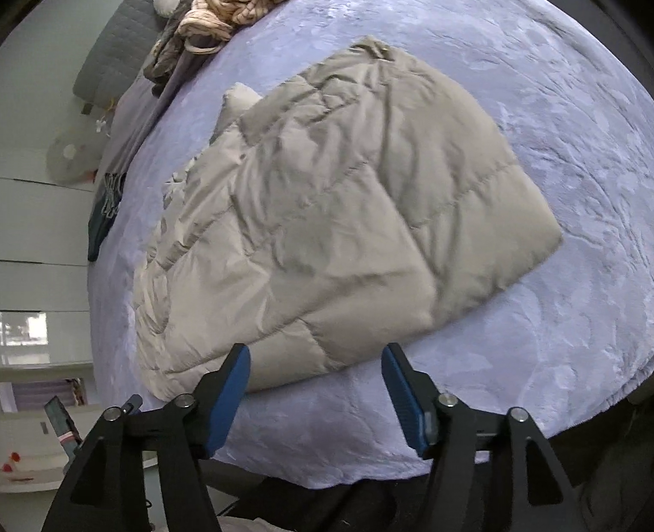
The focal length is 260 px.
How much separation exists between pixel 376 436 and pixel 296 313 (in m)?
0.127

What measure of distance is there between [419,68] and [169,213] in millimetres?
325

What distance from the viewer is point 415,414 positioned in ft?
0.228

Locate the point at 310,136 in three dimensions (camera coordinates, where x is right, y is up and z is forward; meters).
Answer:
(-0.012, 0.098, 0.181)

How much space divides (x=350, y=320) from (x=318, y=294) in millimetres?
26

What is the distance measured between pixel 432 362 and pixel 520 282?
0.293 feet

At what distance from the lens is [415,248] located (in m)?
0.145

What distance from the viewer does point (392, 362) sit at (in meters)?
0.100

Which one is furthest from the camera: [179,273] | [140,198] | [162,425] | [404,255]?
[140,198]

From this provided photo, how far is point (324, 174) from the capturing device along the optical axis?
0.172m

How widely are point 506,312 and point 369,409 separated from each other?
130 millimetres

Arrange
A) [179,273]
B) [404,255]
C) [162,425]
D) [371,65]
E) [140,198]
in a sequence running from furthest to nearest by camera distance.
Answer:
[140,198] → [179,273] → [371,65] → [404,255] → [162,425]

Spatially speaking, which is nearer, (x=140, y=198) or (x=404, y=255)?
(x=404, y=255)

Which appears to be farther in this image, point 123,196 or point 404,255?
point 123,196

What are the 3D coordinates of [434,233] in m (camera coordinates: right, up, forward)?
(0.062, 0.019, 0.142)

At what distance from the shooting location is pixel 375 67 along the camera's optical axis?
0.175m

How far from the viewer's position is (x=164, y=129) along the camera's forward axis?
55.5cm

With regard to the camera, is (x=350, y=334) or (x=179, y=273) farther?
(x=179, y=273)

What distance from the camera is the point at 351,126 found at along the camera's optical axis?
16.8 centimetres

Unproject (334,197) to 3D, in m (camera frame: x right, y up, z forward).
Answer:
(0.005, 0.045, 0.167)

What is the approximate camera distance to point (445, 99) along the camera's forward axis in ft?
0.473

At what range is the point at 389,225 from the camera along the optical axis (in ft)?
0.497

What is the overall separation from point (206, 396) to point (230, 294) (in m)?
0.135
